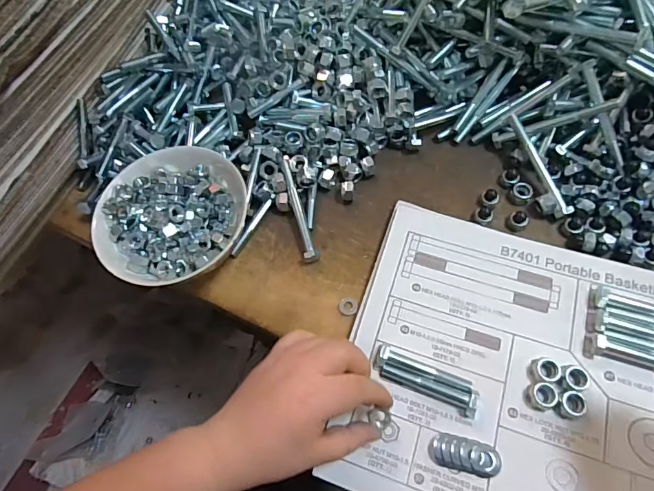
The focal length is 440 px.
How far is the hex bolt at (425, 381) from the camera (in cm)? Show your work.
Edge pixels: (374, 356), (477, 404)
Real size ≈ 8.5 cm
Apparent size = √((477 − 374)² + (404 − 356)²) = 114 px
Depth = focal length × real size ÷ apparent size = 440 × 8.5 ÷ 114 = 32.8 cm
